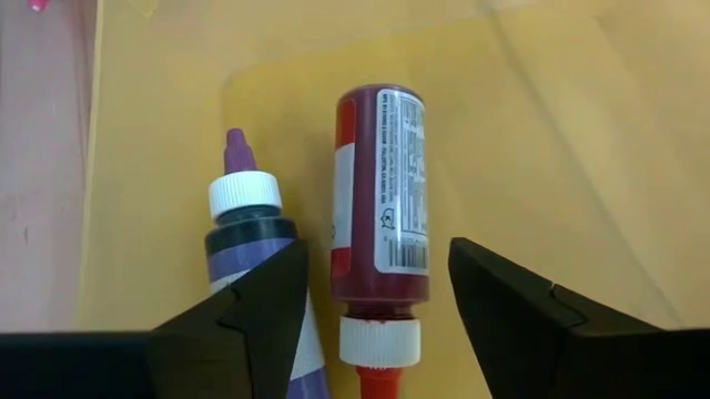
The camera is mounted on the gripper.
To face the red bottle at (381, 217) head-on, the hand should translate 0.2 cm left and 0.9 cm up.
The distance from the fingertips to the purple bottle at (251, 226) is 5.3 cm.
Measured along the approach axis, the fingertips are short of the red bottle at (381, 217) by 1.2 cm.
